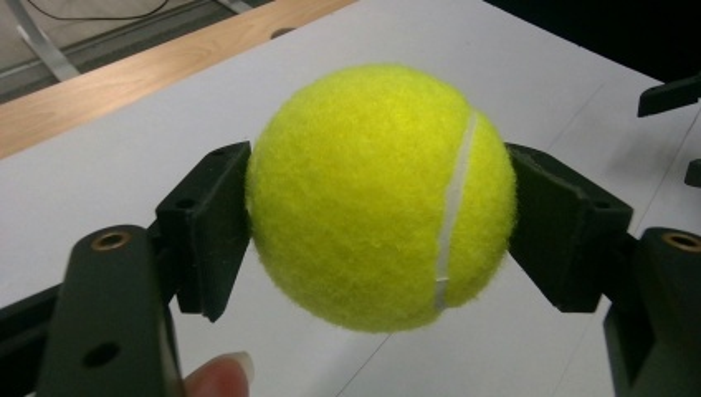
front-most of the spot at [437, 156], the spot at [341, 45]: The spot at [437, 156].
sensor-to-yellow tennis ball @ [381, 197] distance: 0.076 m.
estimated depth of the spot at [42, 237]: 0.235 m.
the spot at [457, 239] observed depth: 0.080 m.
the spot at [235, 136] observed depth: 0.304 m.
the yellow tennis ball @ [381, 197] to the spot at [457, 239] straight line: 0.020 m.
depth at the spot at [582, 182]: 0.081 m.
